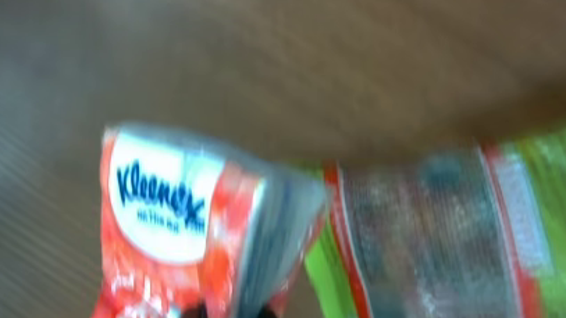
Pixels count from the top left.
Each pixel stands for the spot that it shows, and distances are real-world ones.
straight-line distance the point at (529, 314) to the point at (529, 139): 8.2 centimeters
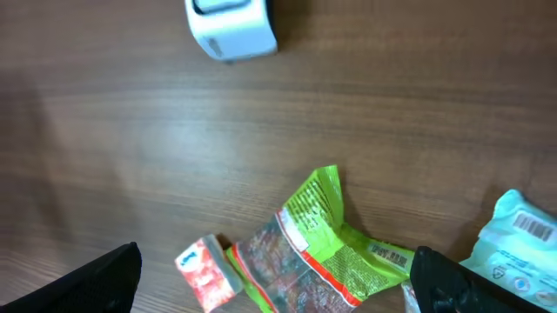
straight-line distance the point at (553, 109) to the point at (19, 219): 70.4 centimeters
